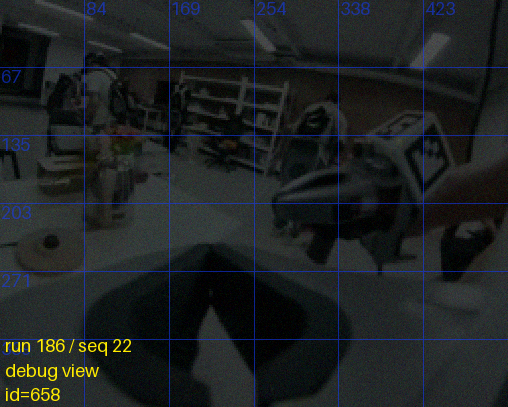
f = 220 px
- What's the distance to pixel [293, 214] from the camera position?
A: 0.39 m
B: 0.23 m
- B
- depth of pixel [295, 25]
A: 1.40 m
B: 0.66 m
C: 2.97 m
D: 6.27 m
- C
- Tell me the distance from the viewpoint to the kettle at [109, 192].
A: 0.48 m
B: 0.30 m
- A
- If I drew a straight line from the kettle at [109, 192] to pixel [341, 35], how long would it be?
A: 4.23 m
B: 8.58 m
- A
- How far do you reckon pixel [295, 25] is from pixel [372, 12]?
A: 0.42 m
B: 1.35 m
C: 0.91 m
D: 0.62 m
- B
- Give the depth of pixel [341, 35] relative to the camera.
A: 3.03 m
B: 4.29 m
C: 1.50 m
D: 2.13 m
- A
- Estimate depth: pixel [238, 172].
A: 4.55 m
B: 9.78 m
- A
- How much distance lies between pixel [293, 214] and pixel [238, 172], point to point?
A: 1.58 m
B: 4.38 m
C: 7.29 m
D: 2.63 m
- B
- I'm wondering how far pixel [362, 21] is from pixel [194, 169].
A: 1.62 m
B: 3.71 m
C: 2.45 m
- B
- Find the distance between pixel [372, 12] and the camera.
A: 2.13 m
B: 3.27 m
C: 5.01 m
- A
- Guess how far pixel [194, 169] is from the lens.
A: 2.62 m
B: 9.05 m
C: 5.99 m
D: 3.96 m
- D
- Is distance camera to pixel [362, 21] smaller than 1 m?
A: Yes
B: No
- B
